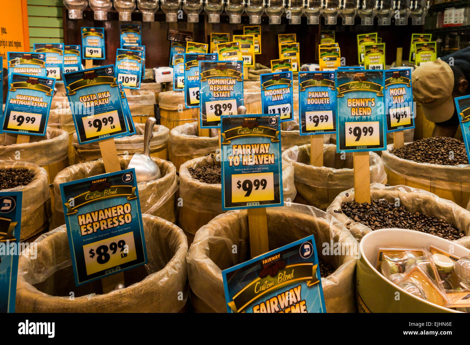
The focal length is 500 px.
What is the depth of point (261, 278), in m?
1.014
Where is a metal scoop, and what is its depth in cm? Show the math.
Location: (145, 159)
Opposite edges: (143, 182), (149, 117)
Size in the image = sqrt((149 - 143)^2 + (182 - 117)^2) = 65 px
Actual size: about 22.7 cm
Depth = focal length * actual size / size in the image = 500 * 22.7 / 65 = 174.6 cm
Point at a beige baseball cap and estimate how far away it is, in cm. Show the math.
Location: (434, 90)
Opposite edges: (429, 62), (439, 121)
Size in the image = sqrt((439 - 429)^2 + (121 - 62)^2) = 60 px
Actual size: about 24.1 cm
Depth = focal length * actual size / size in the image = 500 * 24.1 / 60 = 200.8 cm
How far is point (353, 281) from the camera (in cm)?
118.1
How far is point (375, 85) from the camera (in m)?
1.539
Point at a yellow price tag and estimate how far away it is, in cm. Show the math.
Location: (109, 253)
Opposite edges: (85, 262), (135, 243)
Size in the image = sqrt((135 - 85)^2 + (262 - 243)^2) = 53 px
Actual size: about 13.2 cm
Depth = focal length * actual size / size in the image = 500 * 13.2 / 53 = 124.5 cm
